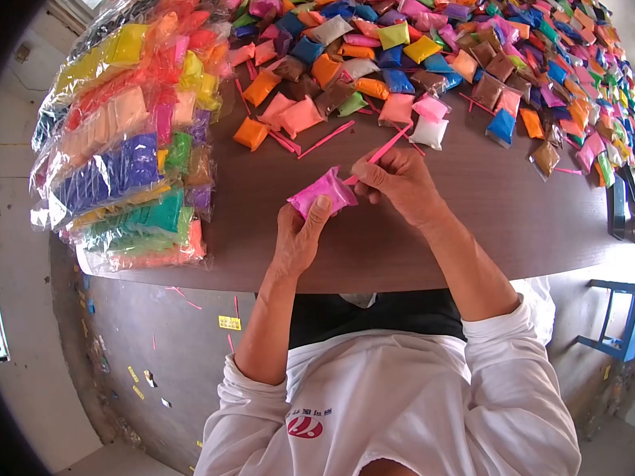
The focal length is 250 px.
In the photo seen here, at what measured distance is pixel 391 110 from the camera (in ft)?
1.090

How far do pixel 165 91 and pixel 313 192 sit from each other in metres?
0.264

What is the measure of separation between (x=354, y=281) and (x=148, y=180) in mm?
307

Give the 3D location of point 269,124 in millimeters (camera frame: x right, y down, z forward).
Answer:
(-81, -181, 366)

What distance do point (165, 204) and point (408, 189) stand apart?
30.7 centimetres

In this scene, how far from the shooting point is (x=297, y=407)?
0.907 ft

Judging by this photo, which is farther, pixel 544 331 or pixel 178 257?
pixel 544 331

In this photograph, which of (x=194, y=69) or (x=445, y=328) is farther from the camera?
(x=445, y=328)

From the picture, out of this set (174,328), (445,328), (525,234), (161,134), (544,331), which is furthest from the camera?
(174,328)

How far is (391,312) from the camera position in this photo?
0.469 meters

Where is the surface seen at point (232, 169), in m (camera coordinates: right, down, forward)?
(-0.147, -0.115, 0.391)

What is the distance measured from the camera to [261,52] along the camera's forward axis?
383mm

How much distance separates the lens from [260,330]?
0.315 meters

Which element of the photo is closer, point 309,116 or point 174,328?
point 309,116

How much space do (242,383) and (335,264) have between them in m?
0.226

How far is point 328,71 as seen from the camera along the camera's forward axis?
0.340m

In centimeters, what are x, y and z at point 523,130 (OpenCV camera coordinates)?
(37.3, -20.1, 30.3)

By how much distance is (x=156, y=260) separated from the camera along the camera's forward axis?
0.366 meters

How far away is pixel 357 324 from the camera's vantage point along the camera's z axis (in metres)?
0.455

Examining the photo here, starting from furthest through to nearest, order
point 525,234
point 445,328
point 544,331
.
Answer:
point 544,331 > point 445,328 > point 525,234

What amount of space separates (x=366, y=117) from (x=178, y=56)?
0.328 meters

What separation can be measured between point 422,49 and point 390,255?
1.186 ft

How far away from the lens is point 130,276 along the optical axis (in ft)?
1.379
